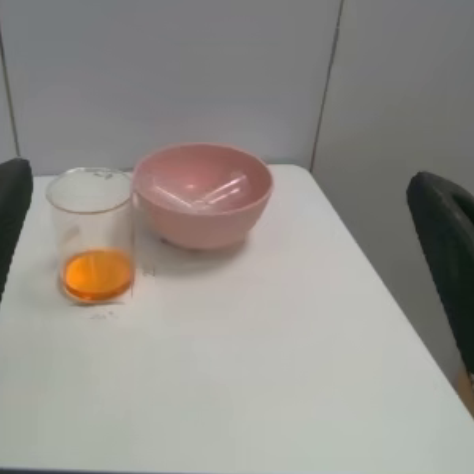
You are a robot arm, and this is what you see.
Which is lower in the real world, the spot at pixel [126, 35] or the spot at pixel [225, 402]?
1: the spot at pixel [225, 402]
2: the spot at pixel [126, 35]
1
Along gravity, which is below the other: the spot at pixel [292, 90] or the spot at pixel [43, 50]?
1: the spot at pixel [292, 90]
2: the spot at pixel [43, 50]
1
